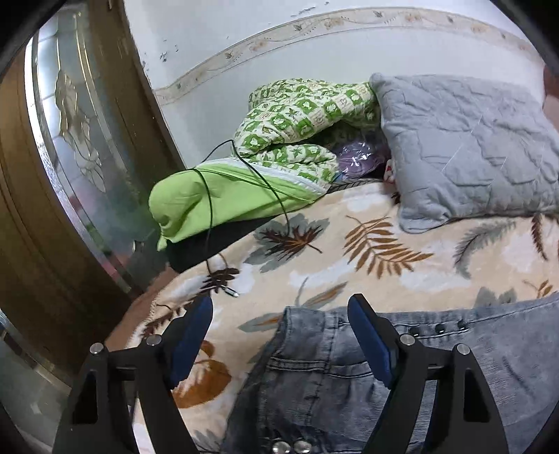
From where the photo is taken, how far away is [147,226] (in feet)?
2.541

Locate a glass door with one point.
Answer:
[70,139]

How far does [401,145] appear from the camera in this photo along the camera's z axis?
34.7cm

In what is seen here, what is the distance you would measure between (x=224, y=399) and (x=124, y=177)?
0.834 meters

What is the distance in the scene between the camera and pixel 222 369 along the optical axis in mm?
234

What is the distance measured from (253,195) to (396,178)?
0.946 ft

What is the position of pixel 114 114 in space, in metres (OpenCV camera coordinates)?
(-0.663, -0.511, 0.562)

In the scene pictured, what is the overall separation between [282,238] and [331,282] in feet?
0.494

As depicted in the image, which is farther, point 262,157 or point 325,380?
point 262,157

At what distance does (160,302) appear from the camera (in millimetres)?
348

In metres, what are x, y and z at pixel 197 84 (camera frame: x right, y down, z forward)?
(-0.357, -0.694, 0.718)

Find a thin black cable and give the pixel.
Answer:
[209,199]

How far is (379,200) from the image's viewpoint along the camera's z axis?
42.0cm

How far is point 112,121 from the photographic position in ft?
1.839

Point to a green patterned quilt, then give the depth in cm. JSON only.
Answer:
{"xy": [289, 136], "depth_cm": 42.4}

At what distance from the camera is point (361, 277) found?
0.295 m

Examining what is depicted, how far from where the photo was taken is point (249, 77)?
65.7 cm

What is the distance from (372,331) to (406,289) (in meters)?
0.223

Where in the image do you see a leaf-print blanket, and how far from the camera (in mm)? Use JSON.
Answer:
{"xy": [349, 244], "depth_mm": 358}

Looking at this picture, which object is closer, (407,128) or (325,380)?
(325,380)

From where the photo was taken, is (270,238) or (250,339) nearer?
(250,339)

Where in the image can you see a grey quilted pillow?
(465, 146)
